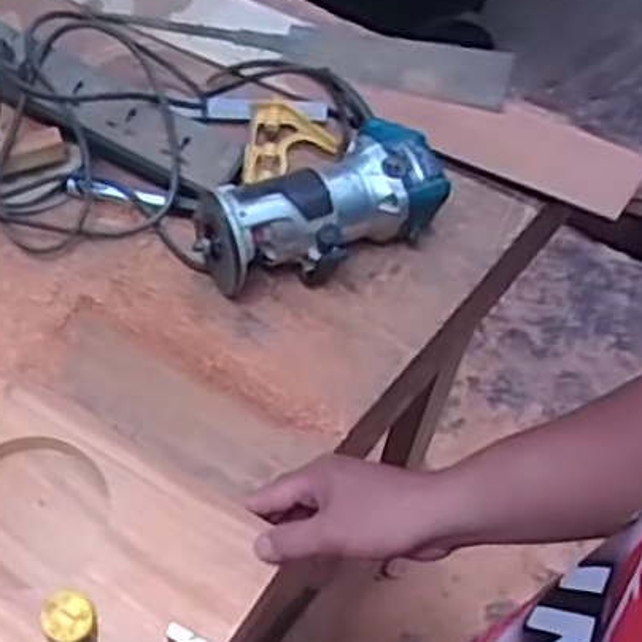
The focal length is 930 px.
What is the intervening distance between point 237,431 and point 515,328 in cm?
123.0

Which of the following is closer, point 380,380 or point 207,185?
point 380,380

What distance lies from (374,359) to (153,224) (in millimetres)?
238

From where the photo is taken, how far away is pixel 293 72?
3.042 feet

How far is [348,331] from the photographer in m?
0.782

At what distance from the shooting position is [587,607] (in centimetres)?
34.1

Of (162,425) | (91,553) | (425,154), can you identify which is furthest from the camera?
(425,154)

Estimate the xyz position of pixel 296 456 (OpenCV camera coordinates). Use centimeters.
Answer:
(-1.9, 10.3, 70.5)

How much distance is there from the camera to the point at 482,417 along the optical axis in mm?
1715

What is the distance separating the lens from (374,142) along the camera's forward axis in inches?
31.47

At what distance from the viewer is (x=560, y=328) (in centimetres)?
187.0

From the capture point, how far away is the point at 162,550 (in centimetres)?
60.1

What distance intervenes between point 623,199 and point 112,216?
462 millimetres

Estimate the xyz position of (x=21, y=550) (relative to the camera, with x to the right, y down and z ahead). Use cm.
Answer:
(-20.5, 15.8, 60.8)

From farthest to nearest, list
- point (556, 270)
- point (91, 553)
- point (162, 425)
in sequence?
point (556, 270)
point (162, 425)
point (91, 553)

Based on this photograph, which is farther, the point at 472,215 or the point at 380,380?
the point at 472,215

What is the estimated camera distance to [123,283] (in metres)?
0.781

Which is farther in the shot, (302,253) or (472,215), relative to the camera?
(472,215)

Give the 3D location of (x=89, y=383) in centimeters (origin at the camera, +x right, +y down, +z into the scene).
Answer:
(-18.7, 5.1, 73.6)

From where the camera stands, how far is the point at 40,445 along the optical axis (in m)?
0.647

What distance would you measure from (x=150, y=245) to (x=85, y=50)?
239 mm

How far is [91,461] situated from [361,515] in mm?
206

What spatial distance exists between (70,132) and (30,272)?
15.0 centimetres
